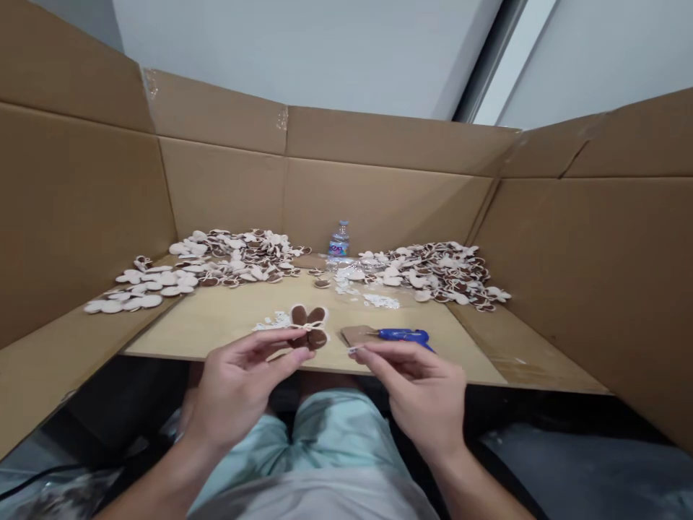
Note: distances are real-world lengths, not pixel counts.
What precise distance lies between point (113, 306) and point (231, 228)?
1.496 feet

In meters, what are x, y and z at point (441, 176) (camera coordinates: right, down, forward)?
(0.328, -0.387, 0.823)

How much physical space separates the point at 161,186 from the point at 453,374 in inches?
33.25

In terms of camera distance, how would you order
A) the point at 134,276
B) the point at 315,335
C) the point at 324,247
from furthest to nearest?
the point at 324,247 > the point at 134,276 > the point at 315,335

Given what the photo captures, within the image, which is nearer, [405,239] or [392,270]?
[392,270]

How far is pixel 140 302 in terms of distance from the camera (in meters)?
0.425

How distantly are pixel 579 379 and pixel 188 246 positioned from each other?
1027 mm

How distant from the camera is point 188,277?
52.8 centimetres

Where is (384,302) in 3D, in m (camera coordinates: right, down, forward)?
(0.099, 0.148, 0.612)

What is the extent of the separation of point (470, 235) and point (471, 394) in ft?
2.219

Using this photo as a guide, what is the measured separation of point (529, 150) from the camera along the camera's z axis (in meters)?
0.680

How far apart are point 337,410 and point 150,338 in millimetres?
372

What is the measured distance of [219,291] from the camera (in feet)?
1.767

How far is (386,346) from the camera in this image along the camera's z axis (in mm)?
215

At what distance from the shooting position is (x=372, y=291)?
26.04 inches

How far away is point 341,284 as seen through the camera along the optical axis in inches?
26.63

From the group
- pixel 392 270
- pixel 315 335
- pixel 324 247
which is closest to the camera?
pixel 315 335

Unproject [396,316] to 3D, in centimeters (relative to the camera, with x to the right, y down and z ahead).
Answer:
(11.6, 17.8, 55.6)

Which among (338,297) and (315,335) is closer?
(315,335)

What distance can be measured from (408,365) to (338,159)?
32.00 inches

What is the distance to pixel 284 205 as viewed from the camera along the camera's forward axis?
0.815m

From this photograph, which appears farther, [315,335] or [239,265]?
[239,265]

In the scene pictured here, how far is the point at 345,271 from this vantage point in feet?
2.455
